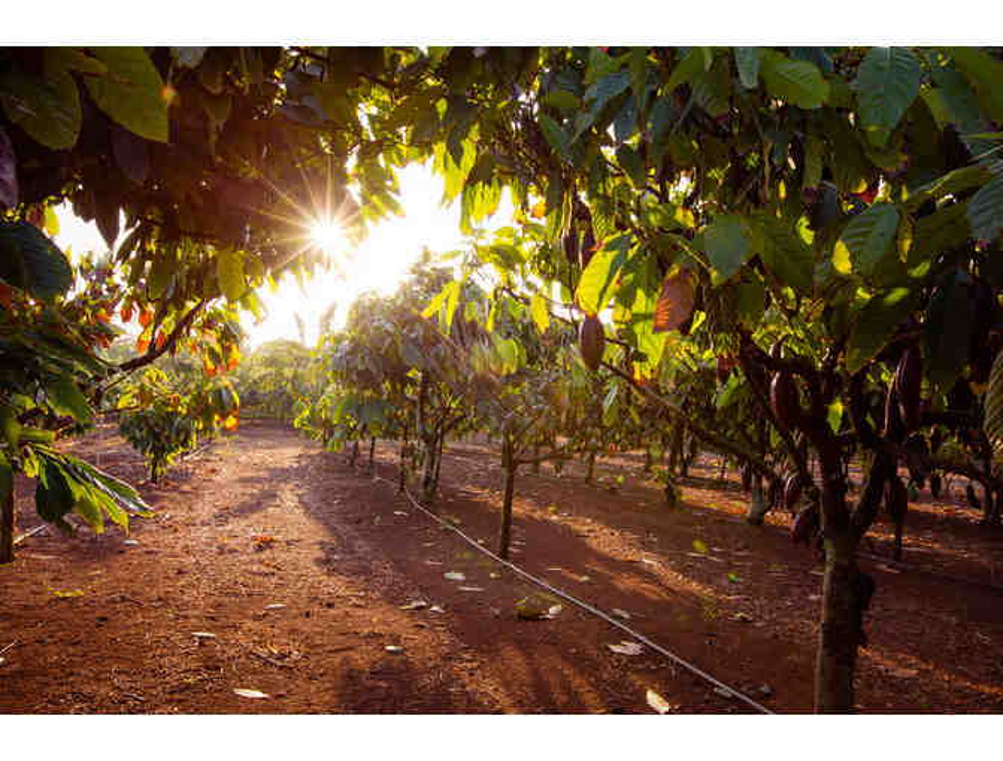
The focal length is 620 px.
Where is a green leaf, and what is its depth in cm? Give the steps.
Location: (948, 329)
Endpoints: (942, 388), (955, 272)
Size in the image = sqrt((955 - 942)**2 + (388 - 272)**2) = 117 px
Actual size ~ 21.8 cm
Depth = focal length * actual size / size in the image = 620 * 21.8 / 117 = 115.5 cm
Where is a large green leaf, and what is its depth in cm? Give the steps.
Location: (887, 90)
Endpoints: (873, 142), (897, 48)
Size in the image = sqrt((897 - 873)**2 + (142 - 48)**2) = 97 px
Actual size ~ 16.9 cm
Depth = focal length * actual size / size in the image = 620 * 16.9 / 97 = 108.0 cm
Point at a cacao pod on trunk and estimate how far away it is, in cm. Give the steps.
Location: (909, 387)
Endpoints: (909, 346), (909, 430)
Size in the image = 430 - 346 = 84 px
Actual size ~ 21.3 cm
Depth = focal length * actual size / size in the image = 620 * 21.3 / 84 = 157.2 cm
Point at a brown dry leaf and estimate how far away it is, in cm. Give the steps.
Location: (673, 302)
Endpoints: (664, 332), (684, 269)
Size in the image = sqrt((684 - 664)**2 + (332 - 269)**2) = 66 px
Actual size ~ 12.8 cm
Depth = focal length * actual size / size in the image = 620 * 12.8 / 66 = 120.2 cm
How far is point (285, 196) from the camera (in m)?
1.922
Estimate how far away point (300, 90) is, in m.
1.520
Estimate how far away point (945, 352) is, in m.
1.156
